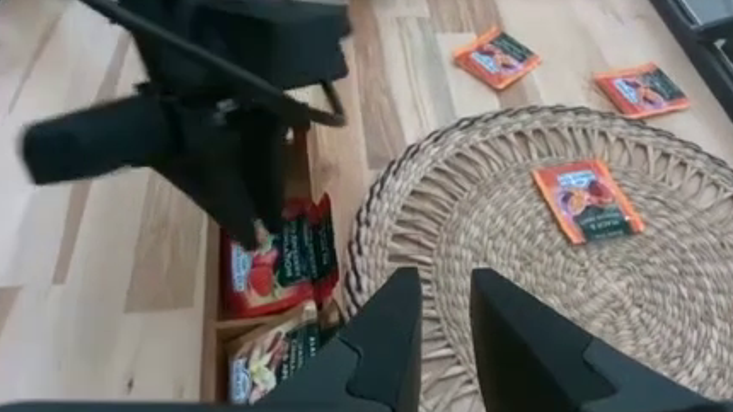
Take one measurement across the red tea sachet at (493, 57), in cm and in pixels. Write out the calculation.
Physical size ≈ 6.4 cm
Opposite edges: (471, 42), (522, 76)
Size in the image = √((522 - 471)² + (76 - 42)²) = 61 px
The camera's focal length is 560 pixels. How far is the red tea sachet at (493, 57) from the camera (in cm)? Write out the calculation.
Distance = focal length × physical size / size in the image = 560 × 6.4 / 61 = 58.8 cm
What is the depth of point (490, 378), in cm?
9.0
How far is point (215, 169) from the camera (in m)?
0.285
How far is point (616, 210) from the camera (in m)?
0.446
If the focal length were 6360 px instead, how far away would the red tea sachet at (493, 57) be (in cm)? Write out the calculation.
Distance = focal length × physical size / size in the image = 6360 × 6.4 / 61 = 667.3 cm
